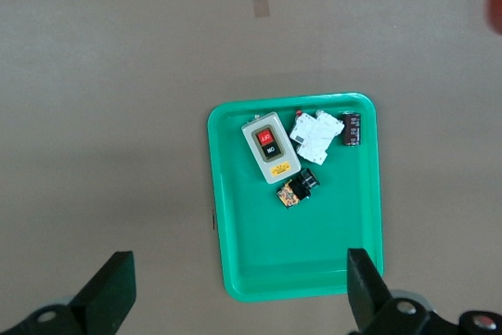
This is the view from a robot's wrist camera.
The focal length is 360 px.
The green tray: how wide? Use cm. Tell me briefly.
I'd estimate 26.3 cm.
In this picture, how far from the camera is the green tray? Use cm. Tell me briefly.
Approximately 61.0 cm.
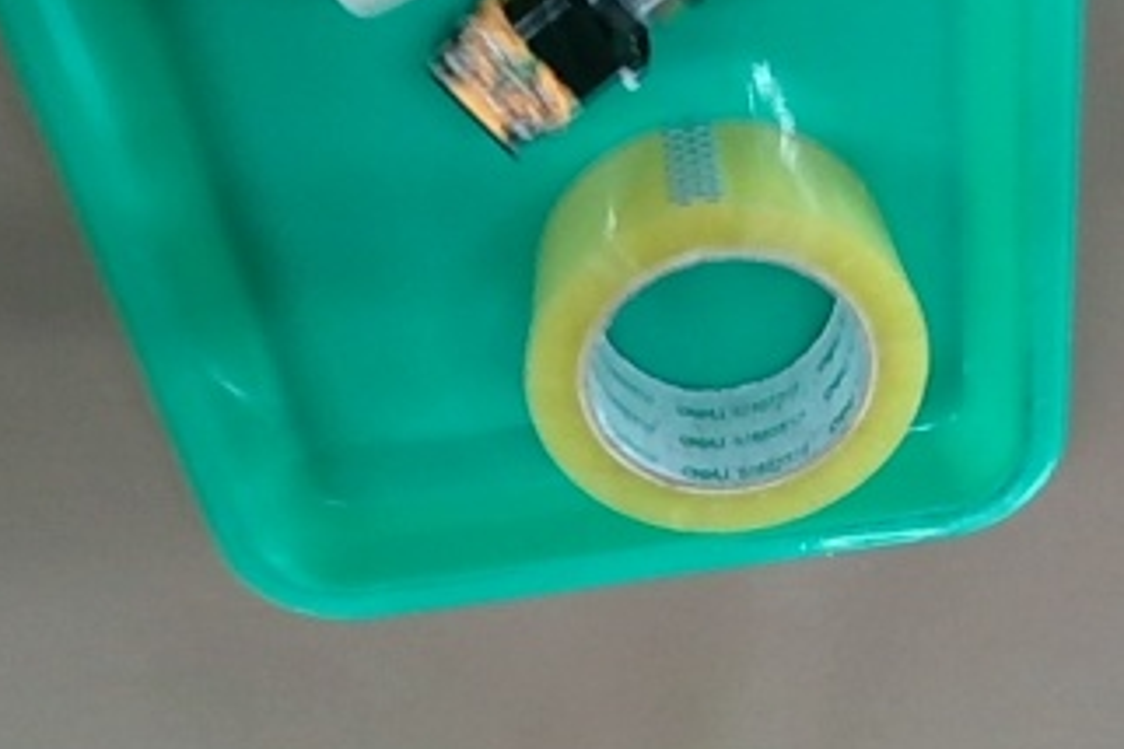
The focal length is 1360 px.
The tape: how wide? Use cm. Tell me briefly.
I'd estimate 10.5 cm.
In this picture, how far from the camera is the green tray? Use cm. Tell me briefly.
Approximately 39.1 cm.
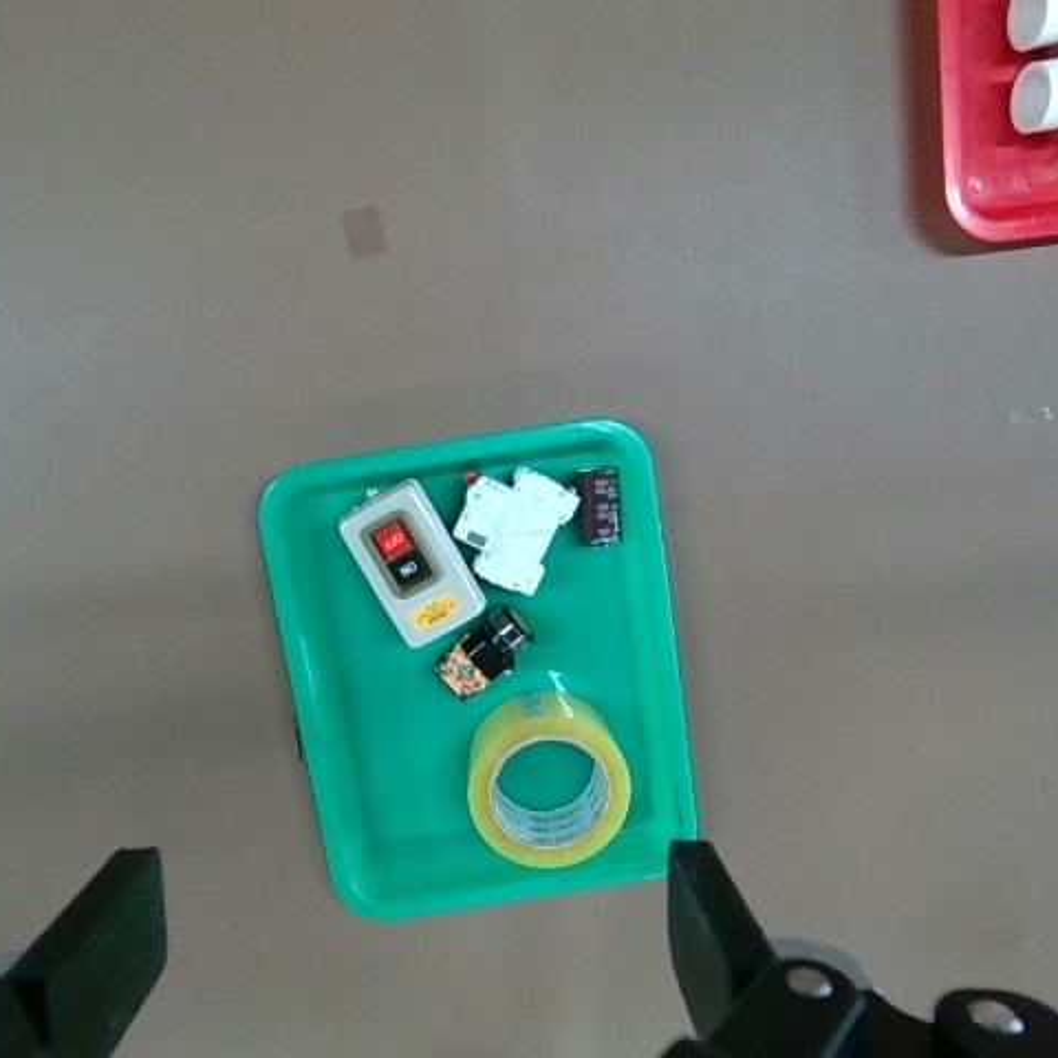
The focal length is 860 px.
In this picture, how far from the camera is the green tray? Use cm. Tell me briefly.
Approximately 61.6 cm.
